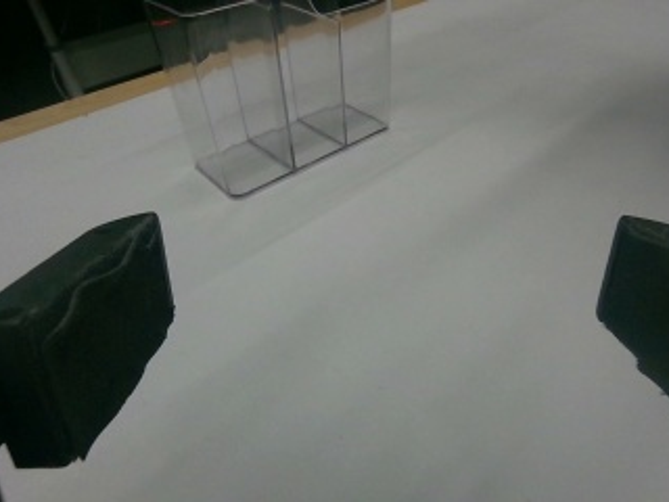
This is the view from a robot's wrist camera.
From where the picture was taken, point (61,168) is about 31.0 centimeters away.
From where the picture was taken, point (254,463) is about 15.0 centimeters away.
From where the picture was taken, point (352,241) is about 23.1 centimeters away.
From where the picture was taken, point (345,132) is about 29.4 centimeters away.
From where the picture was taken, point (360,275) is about 21.2 centimeters away.
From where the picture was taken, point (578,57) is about 40.3 centimeters away.
